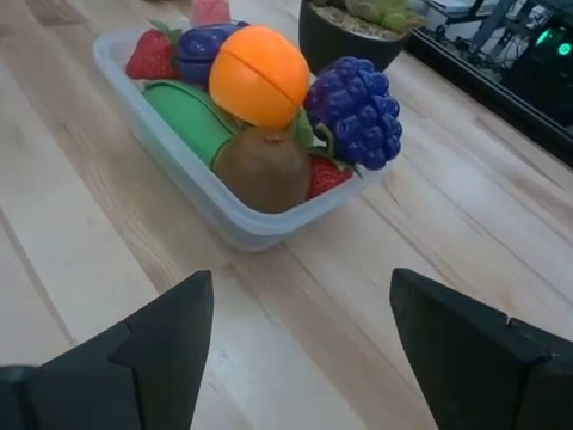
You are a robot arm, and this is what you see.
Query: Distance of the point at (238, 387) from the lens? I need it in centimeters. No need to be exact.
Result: 18
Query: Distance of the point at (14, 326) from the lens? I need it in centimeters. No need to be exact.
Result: 17
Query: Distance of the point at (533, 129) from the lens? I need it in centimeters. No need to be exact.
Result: 41
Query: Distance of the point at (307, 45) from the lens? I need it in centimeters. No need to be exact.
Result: 36
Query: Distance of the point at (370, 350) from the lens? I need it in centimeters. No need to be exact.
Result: 21
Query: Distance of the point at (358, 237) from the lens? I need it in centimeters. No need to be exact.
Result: 26
